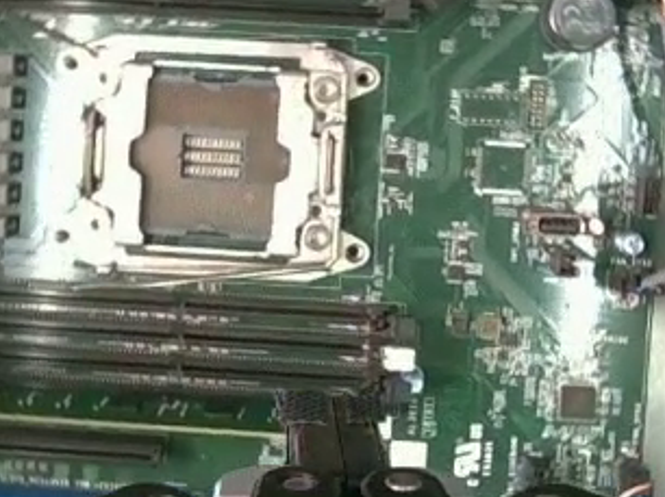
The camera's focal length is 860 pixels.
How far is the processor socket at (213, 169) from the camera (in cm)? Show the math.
Real size ~ 7.6 cm
Edge pixels: (208, 276), (220, 40)
Size in pixels = sqrt((220 - 208)**2 + (276 - 40)**2) = 236 px
Distance = focal length * real size / size in pixels = 860 * 7.6 / 236 = 27.7 cm
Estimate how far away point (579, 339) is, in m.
0.274
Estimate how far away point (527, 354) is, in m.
0.274
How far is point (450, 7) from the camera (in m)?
0.274
